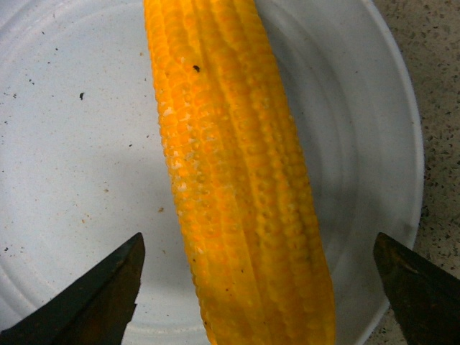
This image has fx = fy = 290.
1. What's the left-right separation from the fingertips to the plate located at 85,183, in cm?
7.7cm to the left
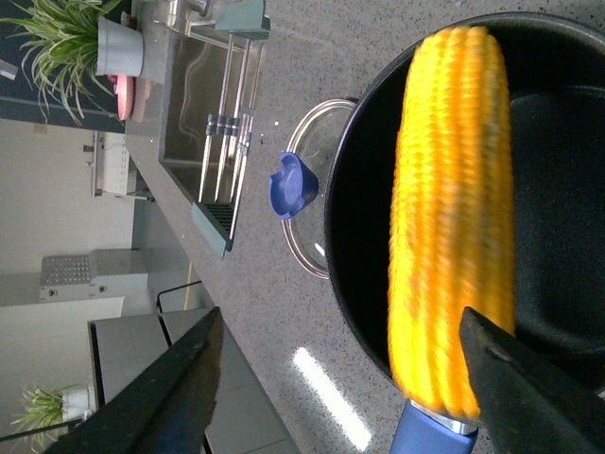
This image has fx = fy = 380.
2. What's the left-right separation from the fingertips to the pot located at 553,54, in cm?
9.5cm to the right
